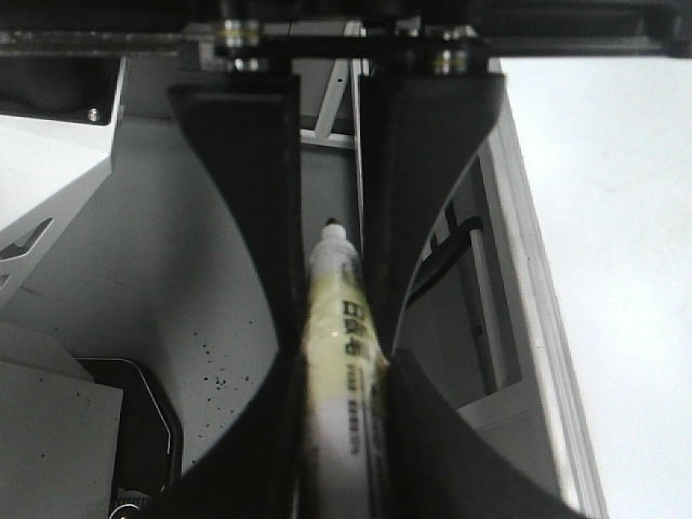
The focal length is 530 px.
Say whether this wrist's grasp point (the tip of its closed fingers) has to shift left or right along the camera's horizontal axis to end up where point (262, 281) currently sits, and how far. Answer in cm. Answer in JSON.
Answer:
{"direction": "left", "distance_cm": 1.9}

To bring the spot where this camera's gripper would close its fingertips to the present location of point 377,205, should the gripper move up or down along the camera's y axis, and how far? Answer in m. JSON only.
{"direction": "up", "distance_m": 0.040}

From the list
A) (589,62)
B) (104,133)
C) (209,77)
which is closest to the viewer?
(209,77)

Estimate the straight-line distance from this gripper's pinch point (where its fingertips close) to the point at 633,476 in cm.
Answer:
19.9

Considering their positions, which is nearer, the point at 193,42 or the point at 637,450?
the point at 193,42

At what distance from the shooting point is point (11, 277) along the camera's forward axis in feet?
1.410

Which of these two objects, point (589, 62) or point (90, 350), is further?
point (90, 350)

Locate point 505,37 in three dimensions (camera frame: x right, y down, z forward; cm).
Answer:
(2.9, -3.9, 9.9)

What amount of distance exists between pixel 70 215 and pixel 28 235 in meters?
0.034

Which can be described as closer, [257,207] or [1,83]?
[257,207]

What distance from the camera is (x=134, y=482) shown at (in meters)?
0.815

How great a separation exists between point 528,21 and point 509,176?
0.246 meters

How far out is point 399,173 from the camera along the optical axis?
0.330 feet

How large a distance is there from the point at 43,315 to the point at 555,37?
112.2 cm

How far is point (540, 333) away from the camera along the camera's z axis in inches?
11.33

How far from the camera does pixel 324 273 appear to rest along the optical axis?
12.5 cm

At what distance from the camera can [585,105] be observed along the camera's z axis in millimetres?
332

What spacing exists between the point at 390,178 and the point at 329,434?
4.8 cm

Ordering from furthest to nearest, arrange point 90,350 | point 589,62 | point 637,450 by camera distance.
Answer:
point 90,350 → point 589,62 → point 637,450

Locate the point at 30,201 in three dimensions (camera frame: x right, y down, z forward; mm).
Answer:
(-226, -33, 377)

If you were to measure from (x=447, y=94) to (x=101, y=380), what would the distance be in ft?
2.930

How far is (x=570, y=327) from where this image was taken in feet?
0.940

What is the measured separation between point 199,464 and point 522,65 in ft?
1.188

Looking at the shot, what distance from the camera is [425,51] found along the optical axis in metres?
0.087

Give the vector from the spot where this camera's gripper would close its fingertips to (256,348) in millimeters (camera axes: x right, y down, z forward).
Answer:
(-194, 174, 973)

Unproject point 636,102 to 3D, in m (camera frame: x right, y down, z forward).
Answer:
(0.169, -0.086, 0.316)

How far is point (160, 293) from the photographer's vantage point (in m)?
1.098
